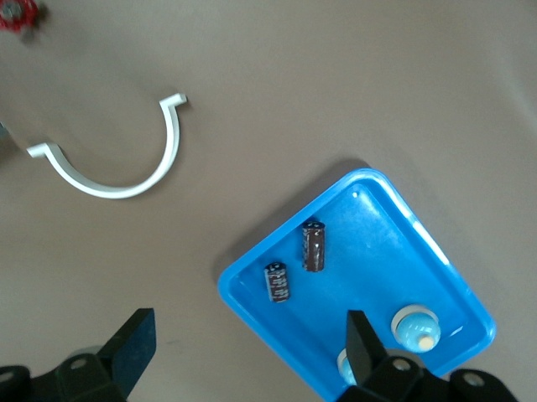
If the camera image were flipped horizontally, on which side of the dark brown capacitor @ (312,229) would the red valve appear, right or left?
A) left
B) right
B
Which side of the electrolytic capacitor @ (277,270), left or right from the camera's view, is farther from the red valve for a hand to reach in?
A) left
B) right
B
